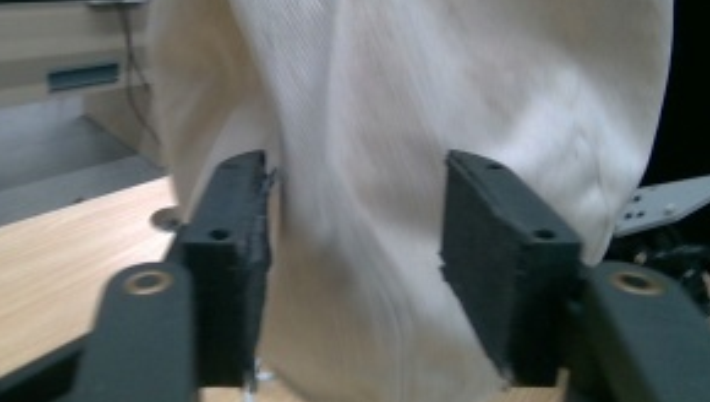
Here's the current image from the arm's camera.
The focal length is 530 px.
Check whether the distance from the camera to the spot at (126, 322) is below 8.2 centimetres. Yes.
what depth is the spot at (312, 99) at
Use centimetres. 11.4
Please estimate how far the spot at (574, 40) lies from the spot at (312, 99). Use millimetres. 114
